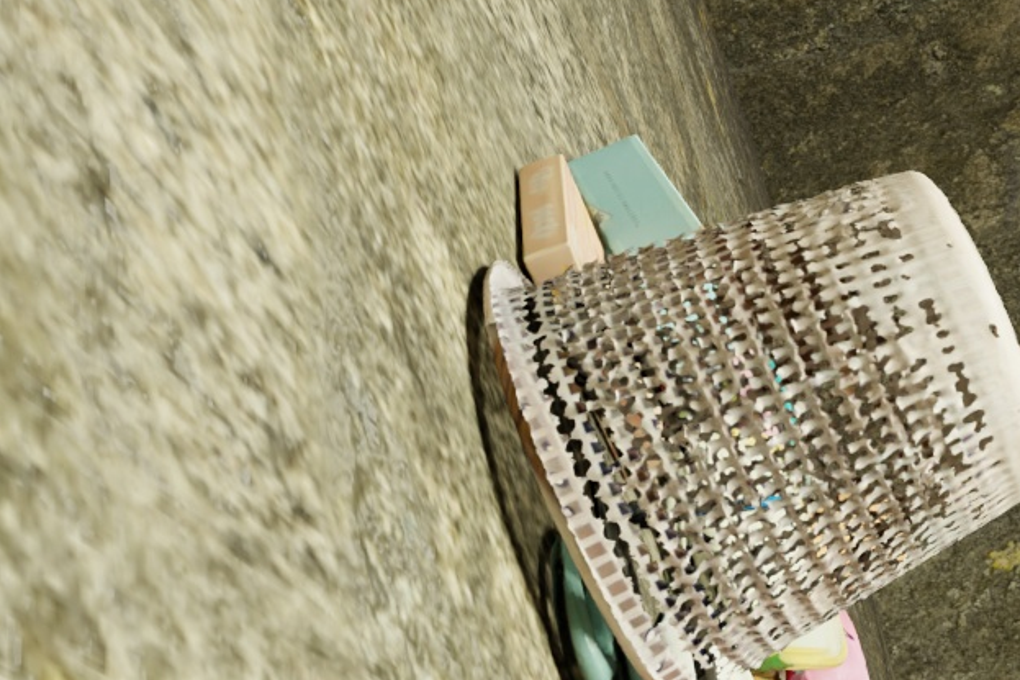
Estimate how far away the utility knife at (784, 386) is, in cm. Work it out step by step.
Opposite edges: (781, 341), (798, 485)
Real span across the line of sight ≈ 10.5 cm
Span in the image = √((798 − 781)² + (485 − 341)²) = 145 px
Focal length ≈ 1500 px
Distance from the camera = focal length × real span / span in the image = 1500 × 10.5 / 145 = 108.6 cm
